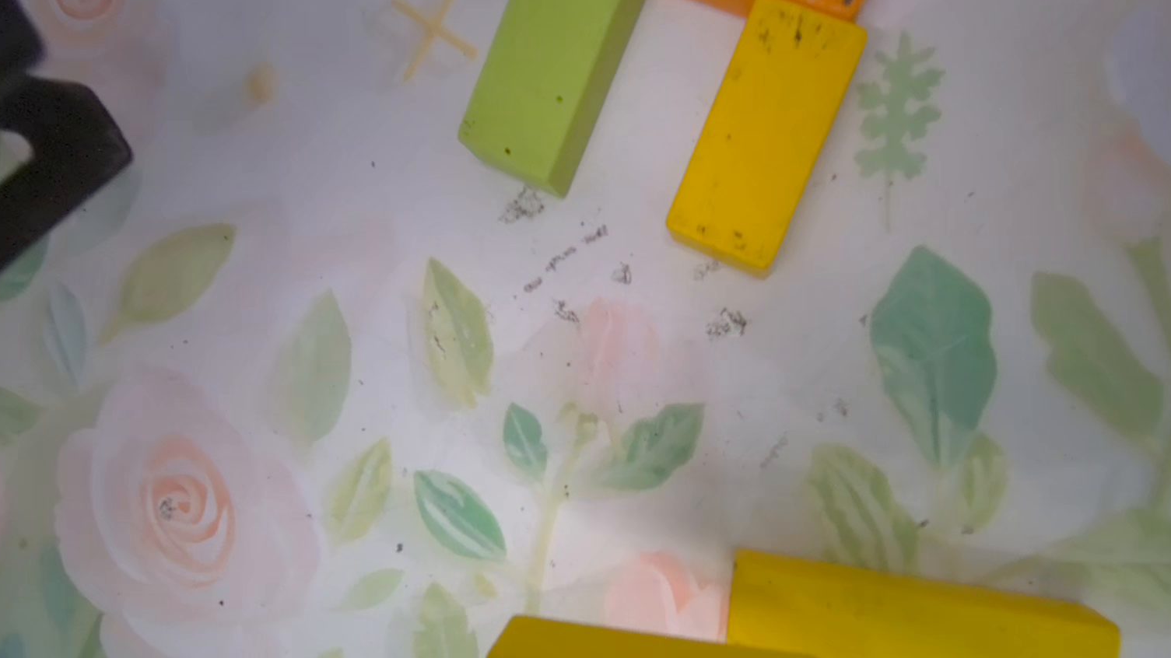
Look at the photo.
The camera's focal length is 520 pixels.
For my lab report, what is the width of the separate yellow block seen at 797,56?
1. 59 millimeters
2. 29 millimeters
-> 2. 29 millimeters
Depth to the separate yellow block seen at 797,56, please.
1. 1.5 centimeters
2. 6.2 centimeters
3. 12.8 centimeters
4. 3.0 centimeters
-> 3. 12.8 centimeters
